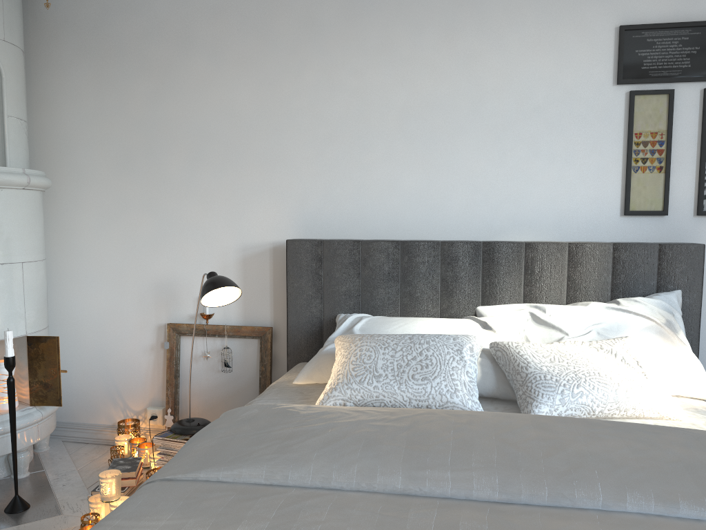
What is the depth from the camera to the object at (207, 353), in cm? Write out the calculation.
Edges: (207, 307), (203, 357)
Real size across the view ≈ 24.1 cm
Apparent size = sqrt((207 - 203)^2 + (357 - 307)^2) = 50 px
Focal length ≈ 610 px
Distance = focal length * real size / apparent size = 610 * 24.1 / 50 = 294.0 cm
